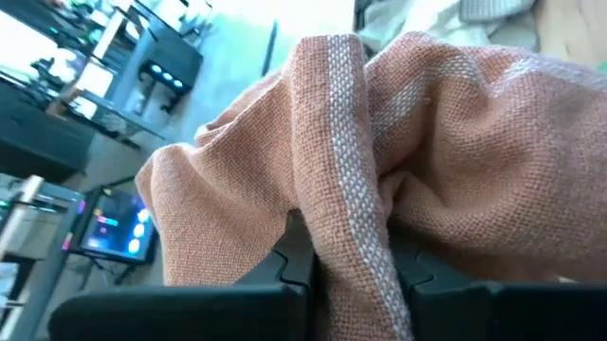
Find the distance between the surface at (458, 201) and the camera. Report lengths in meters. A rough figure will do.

0.10 meters

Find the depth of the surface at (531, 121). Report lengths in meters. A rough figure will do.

0.09 meters

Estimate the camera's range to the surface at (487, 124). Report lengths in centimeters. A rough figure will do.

9 centimeters

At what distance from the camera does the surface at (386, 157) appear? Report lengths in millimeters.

96 millimeters

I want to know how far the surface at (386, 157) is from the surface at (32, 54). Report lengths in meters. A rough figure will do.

3.97 meters

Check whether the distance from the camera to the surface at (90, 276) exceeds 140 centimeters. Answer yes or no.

yes

